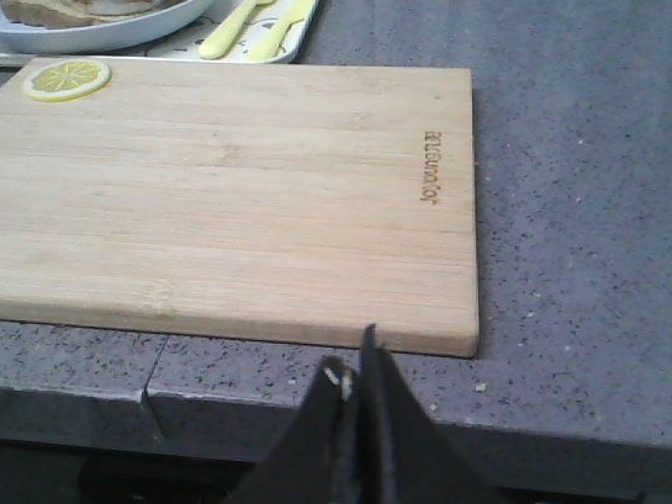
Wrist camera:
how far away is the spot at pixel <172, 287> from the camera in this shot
Roughly 28.4 cm

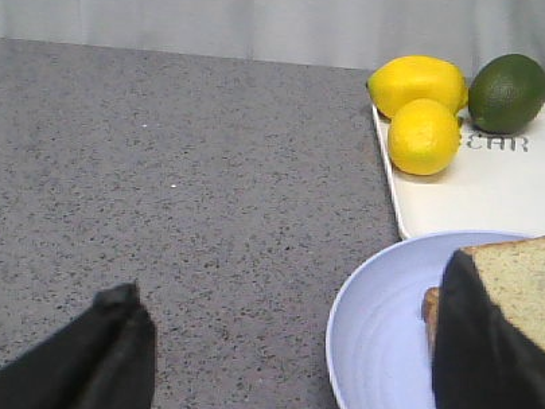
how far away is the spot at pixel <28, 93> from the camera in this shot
Roughly 62.2 cm

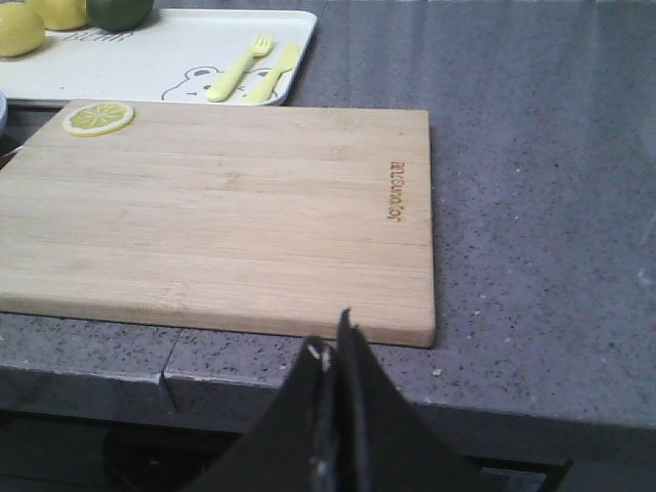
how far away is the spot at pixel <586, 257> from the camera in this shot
Roughly 32.0 cm

